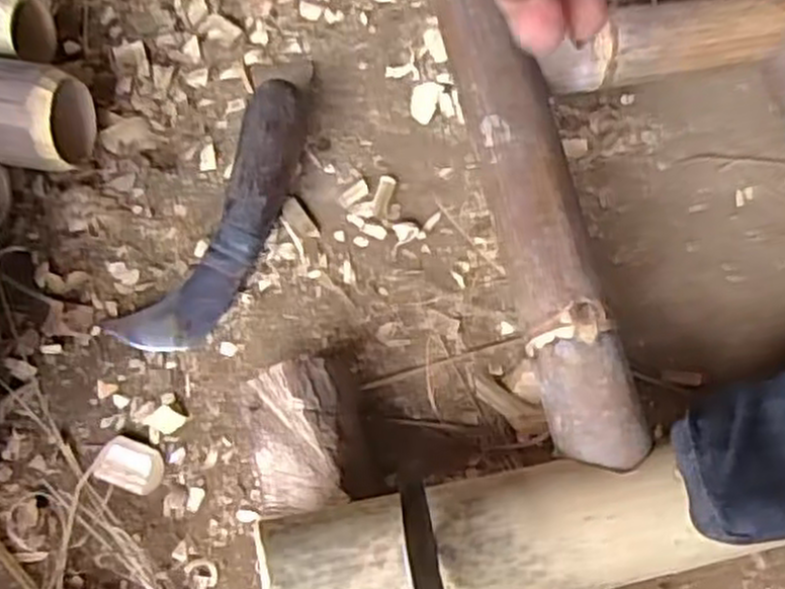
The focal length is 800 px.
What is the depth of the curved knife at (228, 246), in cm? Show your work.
Opposite edges: (308, 94), (142, 350)
Actual size parallel to the image plane ~ 22.4 cm
Size in pixels = sqrt((308 - 142)**2 + (350 - 94)**2) = 305 px
Depth = focal length * actual size / size in pixels = 800 * 22.4 / 305 = 58.8 cm
